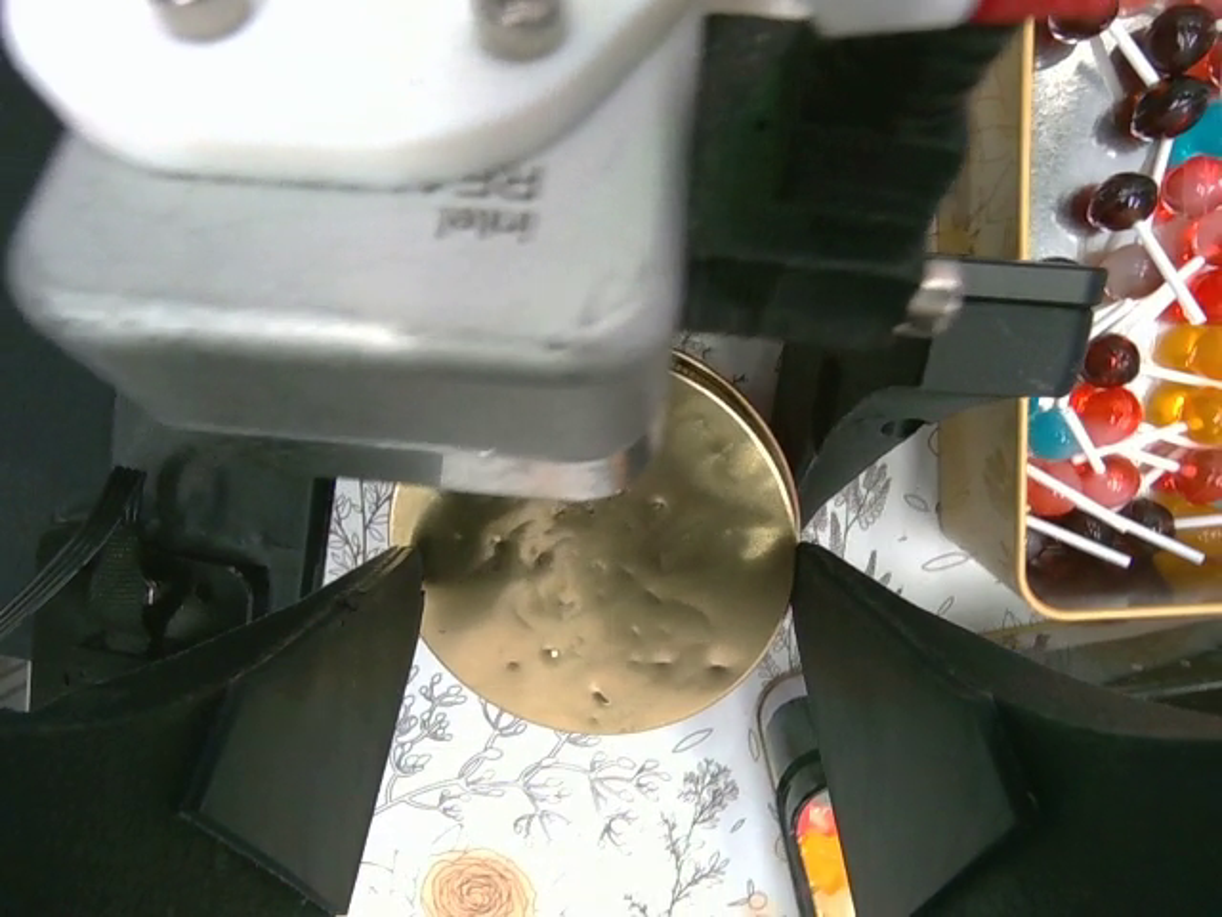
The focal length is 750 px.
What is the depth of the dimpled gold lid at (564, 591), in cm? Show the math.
Physical size: about 8.1 cm
Edges: (433, 653), (791, 486)
Size in pixels = sqrt((791 - 433)^2 + (653 - 486)^2) = 395 px
Distance from the camera = focal length * physical size / size in pixels = 750 * 8.1 / 395 = 15.4 cm
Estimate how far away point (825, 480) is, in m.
0.16
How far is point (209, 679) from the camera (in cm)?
8.1
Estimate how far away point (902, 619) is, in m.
0.10
